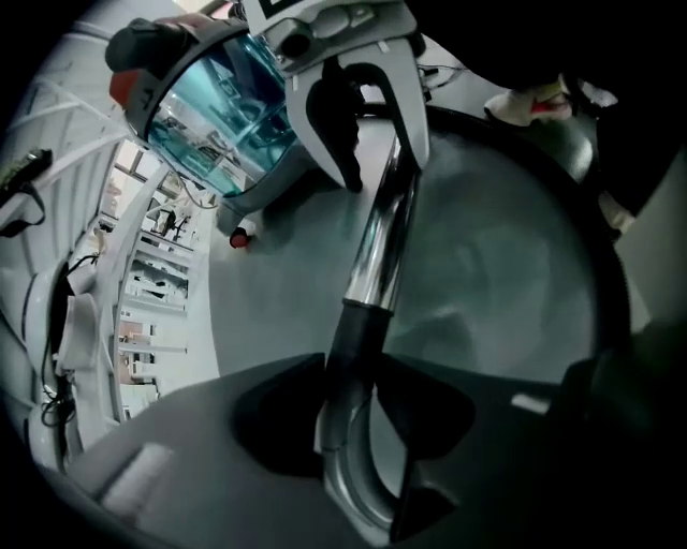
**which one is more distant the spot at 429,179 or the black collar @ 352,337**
The spot at 429,179, by depth.

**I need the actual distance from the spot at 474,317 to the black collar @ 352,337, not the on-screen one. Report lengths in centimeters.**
Close to 14.1 cm.

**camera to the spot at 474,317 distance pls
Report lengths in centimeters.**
It's roughly 14.3 cm from the lens.

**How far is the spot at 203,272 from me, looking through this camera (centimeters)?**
The spot at 203,272 sits about 74.7 cm away.

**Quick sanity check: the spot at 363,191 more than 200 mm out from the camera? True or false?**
True.

